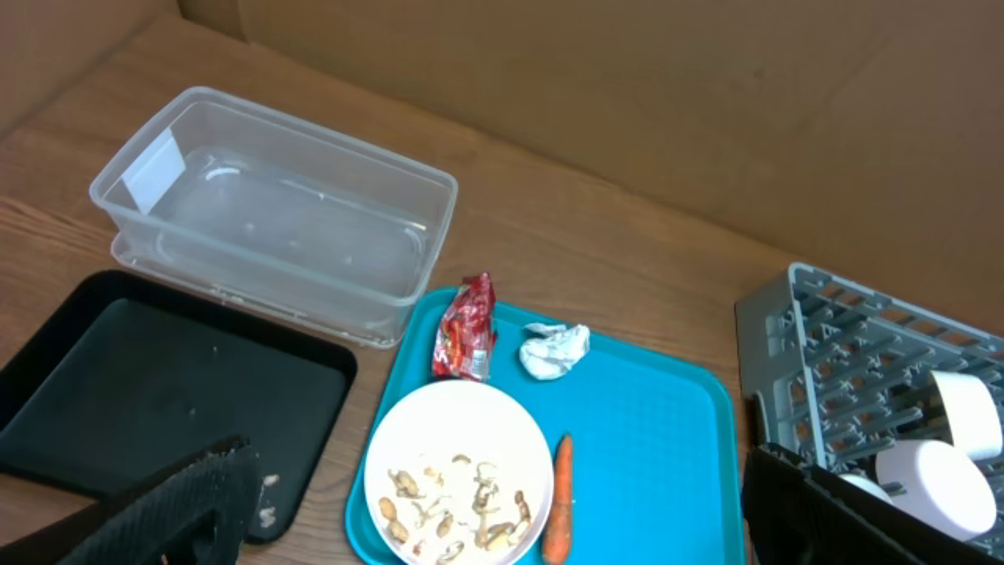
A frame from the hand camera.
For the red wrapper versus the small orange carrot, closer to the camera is the small orange carrot.
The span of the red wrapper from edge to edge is 5.7 centimeters.
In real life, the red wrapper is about 11.4 centimeters long.
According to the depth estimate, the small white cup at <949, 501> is 54.9 centimeters from the camera.
